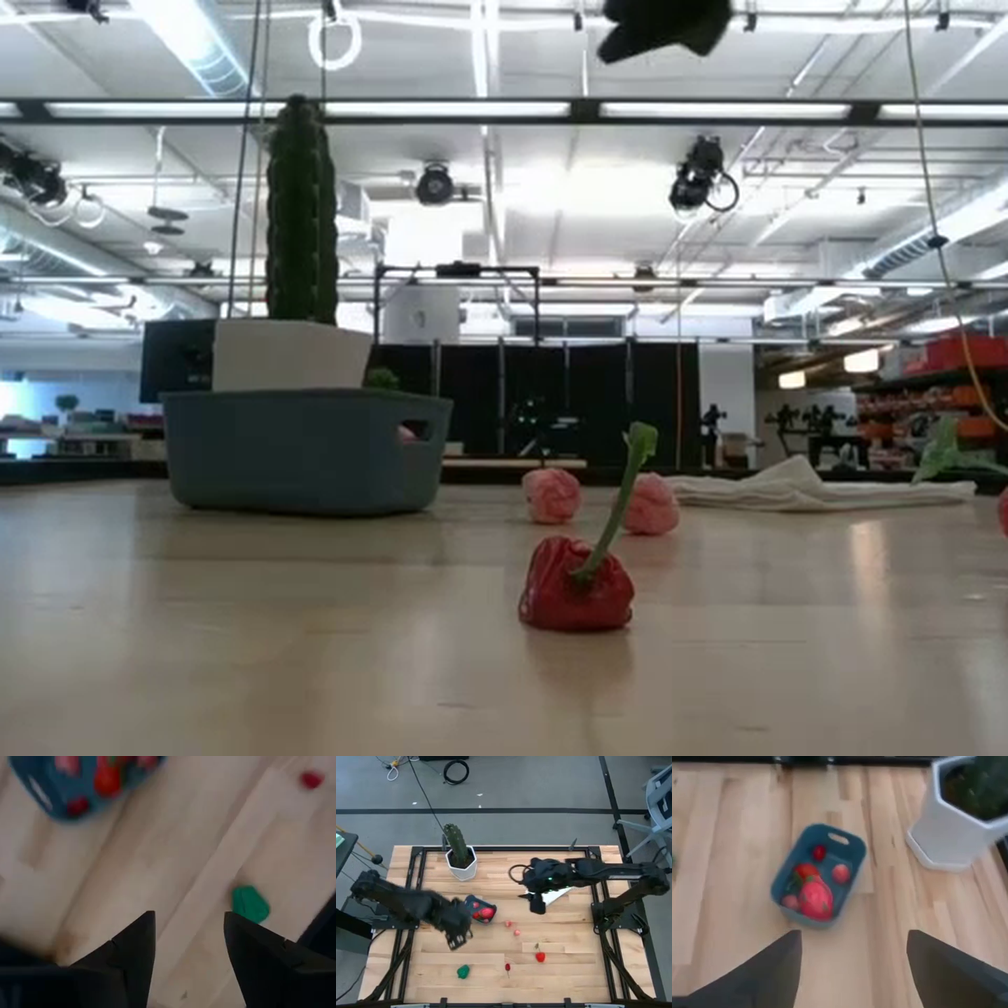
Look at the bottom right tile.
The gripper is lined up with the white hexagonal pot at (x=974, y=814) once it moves 19 cm right and 3 cm up.
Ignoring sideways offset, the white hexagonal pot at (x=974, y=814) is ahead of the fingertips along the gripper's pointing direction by 29 cm.
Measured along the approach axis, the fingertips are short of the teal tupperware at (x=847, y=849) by 34 cm.
